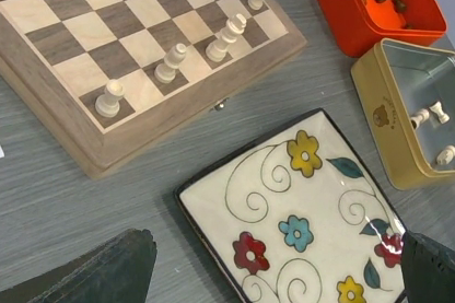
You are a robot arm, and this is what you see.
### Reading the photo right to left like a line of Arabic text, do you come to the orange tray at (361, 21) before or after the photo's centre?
before

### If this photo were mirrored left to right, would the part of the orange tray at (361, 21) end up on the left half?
yes

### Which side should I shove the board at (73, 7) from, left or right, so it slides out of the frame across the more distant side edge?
left

